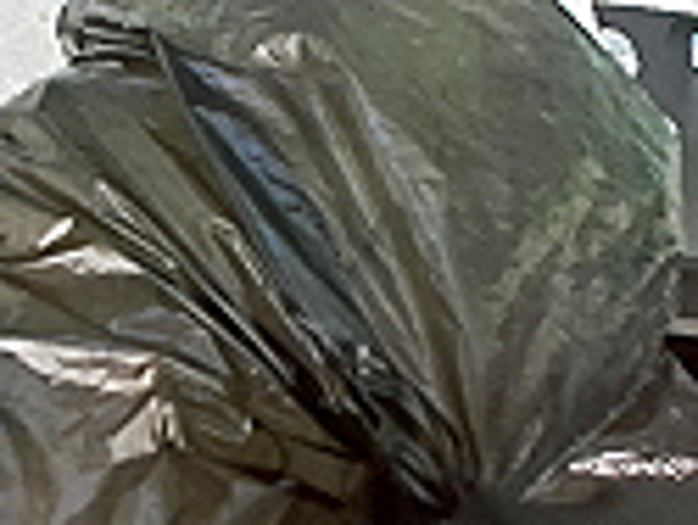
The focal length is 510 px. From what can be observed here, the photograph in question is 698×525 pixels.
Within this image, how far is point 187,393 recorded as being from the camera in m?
0.12

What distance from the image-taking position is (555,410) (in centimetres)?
12.4

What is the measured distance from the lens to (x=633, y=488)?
0.428 ft

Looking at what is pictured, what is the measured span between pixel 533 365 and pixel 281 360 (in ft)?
0.20

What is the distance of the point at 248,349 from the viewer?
124mm

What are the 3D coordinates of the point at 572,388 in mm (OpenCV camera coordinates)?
(54, 31, 126)

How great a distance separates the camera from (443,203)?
12.9 centimetres

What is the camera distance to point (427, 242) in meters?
0.12

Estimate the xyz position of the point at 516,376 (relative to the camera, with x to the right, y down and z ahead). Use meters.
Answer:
(0.040, 0.027, 0.123)

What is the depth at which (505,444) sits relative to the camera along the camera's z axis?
120 mm

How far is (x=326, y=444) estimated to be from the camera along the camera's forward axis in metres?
0.12

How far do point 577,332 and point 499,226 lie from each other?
3.3 centimetres

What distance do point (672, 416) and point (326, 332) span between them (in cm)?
9.4

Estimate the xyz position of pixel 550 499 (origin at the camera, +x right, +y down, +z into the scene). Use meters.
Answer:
(0.049, 0.058, 0.127)

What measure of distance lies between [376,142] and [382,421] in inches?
2.66

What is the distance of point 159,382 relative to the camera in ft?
0.40

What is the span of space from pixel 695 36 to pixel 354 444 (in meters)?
0.67

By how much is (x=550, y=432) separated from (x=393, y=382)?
4.0 centimetres
